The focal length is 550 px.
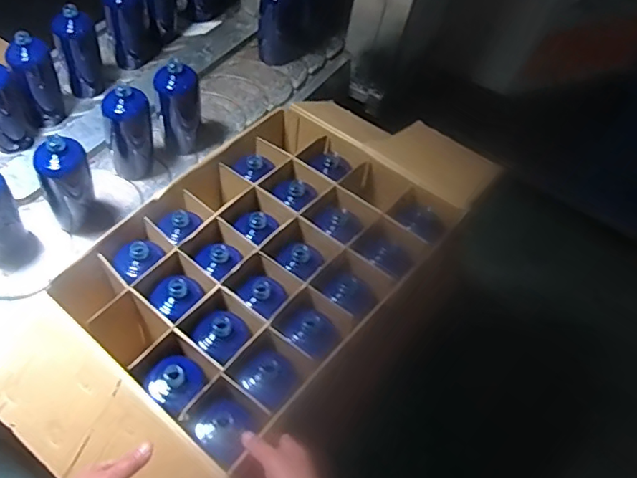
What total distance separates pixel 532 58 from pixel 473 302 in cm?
99.7

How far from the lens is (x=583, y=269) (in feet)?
6.27

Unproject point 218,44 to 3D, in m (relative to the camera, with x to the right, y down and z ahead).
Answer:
(-0.234, -0.451, 1.249)

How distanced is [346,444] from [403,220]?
149.1 cm

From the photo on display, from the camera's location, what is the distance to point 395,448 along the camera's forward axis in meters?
2.14

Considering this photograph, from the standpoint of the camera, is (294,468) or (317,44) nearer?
(294,468)

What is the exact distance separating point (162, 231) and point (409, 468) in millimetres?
1587

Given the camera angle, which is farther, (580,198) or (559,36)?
(580,198)

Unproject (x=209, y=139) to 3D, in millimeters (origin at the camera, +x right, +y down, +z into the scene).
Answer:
(-224, -204, 1103)

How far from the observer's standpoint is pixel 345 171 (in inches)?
37.69

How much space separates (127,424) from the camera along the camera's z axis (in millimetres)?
671

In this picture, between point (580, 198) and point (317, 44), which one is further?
point (580, 198)

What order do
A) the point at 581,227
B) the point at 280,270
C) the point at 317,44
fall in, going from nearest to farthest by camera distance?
the point at 280,270 → the point at 317,44 → the point at 581,227

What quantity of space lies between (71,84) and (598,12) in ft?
3.88

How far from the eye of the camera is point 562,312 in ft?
6.41

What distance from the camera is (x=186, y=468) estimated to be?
2.090 feet

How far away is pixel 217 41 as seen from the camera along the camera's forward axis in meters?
1.26

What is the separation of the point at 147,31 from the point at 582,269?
151.3cm

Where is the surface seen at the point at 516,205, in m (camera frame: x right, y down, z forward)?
(0.670, -0.118, 2.043)

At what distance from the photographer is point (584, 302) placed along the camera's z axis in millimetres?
1896

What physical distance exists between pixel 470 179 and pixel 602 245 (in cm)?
112.5

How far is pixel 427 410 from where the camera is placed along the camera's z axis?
211.5 centimetres

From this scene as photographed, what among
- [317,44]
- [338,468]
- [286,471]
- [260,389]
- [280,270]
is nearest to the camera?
[286,471]
